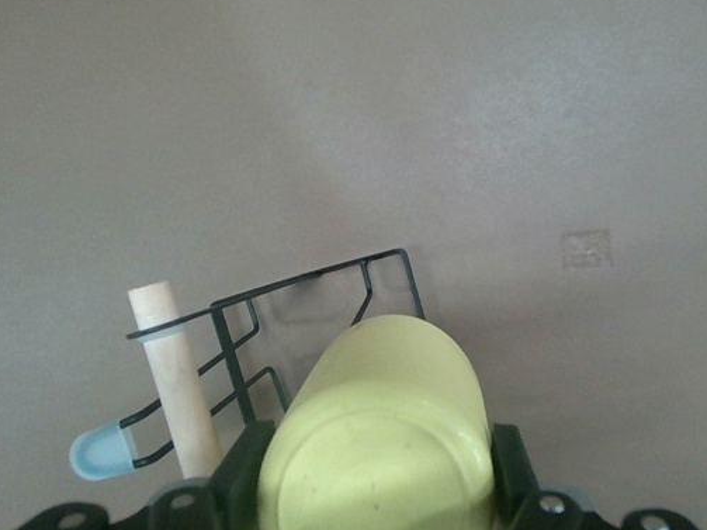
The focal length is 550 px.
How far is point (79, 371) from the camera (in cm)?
36.7
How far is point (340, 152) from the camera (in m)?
0.342
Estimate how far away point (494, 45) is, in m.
0.330
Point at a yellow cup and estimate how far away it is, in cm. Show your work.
Pixel: (377, 477)
Opposite edges: (267, 450), (488, 450)
Size in the image = 488 - 267 = 221 px
True size ≈ 5.1 cm
Depth = focal length · true size / size in the image = 550 · 5.1 / 221 = 12.7 cm
